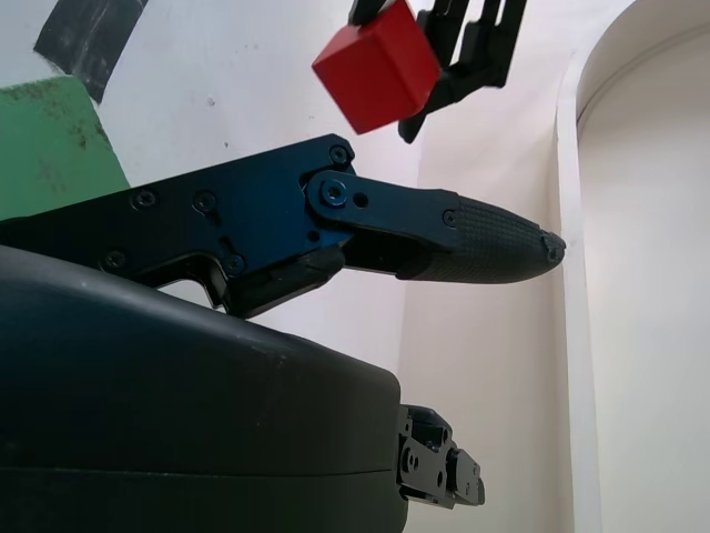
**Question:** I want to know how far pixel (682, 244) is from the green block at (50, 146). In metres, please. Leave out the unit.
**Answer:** 0.792

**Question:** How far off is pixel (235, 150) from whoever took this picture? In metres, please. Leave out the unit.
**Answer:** 0.272

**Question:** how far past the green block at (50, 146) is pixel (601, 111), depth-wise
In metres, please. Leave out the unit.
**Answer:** 0.700

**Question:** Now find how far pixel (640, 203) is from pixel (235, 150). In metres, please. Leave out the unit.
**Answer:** 0.696

